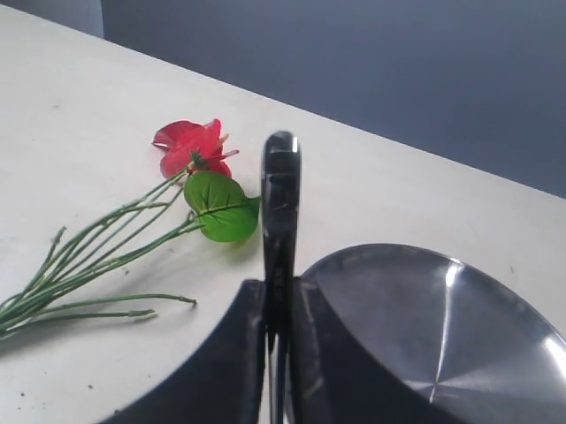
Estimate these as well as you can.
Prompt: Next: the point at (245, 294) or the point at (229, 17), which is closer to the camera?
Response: the point at (245, 294)

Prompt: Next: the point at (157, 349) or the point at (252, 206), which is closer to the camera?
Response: the point at (157, 349)

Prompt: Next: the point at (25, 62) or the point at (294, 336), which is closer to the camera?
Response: the point at (294, 336)

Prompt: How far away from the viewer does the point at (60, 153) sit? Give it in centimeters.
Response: about 48.0 cm

